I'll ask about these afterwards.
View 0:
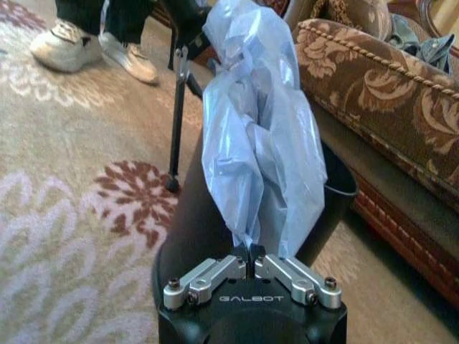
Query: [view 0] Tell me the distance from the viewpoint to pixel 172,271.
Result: 13.3 inches
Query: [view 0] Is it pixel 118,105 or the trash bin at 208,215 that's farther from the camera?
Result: pixel 118,105
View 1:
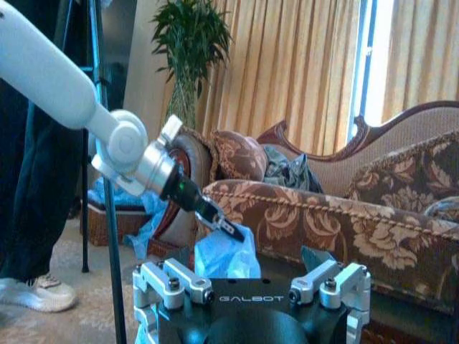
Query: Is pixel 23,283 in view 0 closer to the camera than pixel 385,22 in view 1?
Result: yes
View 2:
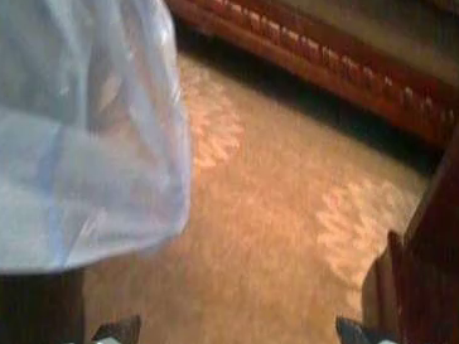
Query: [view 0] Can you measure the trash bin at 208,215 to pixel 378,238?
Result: 36.5 inches
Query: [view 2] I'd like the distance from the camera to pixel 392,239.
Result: 19.9 inches
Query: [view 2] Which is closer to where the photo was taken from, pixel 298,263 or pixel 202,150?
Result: pixel 298,263
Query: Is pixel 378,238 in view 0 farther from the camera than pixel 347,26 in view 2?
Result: yes
